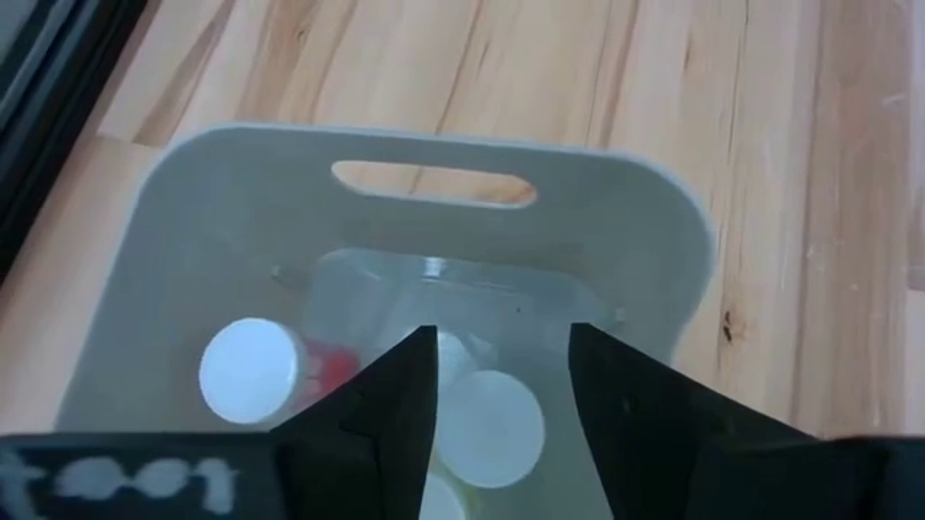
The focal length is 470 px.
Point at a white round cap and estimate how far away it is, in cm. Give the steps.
Position in the image: (252, 360)
Edge pixels: (238, 422), (261, 319)
Apparent span = √((261 - 238)² + (422 - 319)²) = 106 px
Physical span ≈ 2.6 cm
Distance = focal length · physical span / apparent span = 470 · 2.6 / 106 = 11.5 cm
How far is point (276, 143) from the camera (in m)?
0.13
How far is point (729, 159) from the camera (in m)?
0.19
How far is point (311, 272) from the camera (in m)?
0.20
